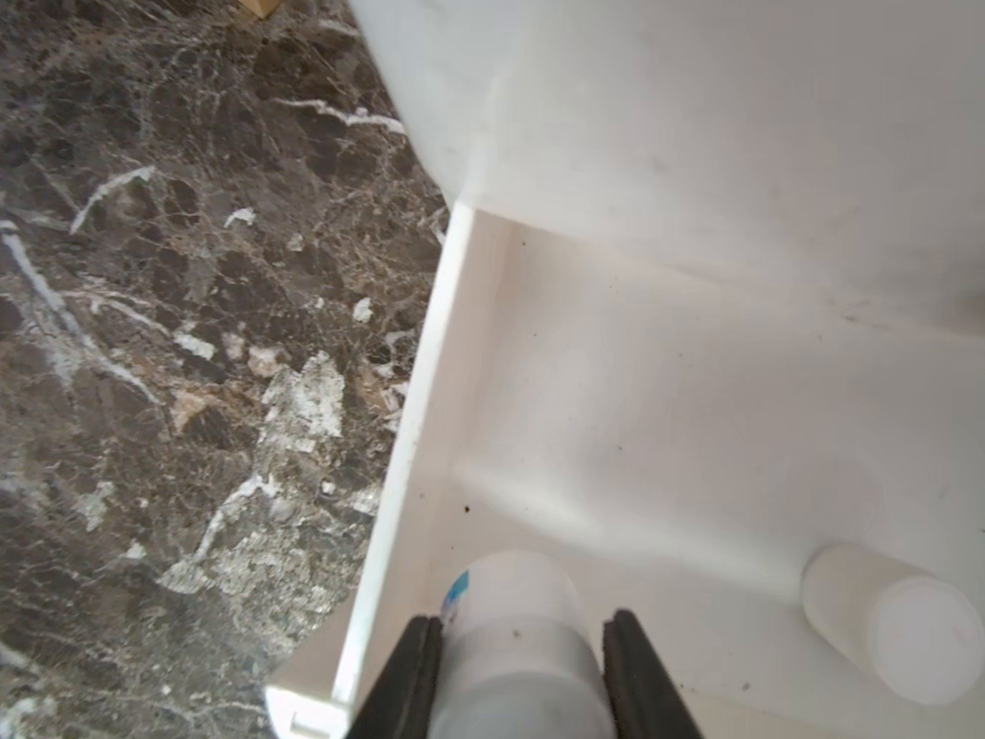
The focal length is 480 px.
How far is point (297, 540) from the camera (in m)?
0.184
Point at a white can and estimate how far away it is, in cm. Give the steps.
Location: (523, 734)
Edges: (439, 674), (600, 674)
Size in pixels = 600 - 439 = 161 px
Real size ≈ 2.5 cm
Distance from the camera = focal length · real size / size in pixels = 480 · 2.5 / 161 = 7.5 cm
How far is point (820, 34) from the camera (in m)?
0.044
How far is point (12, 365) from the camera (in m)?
0.192
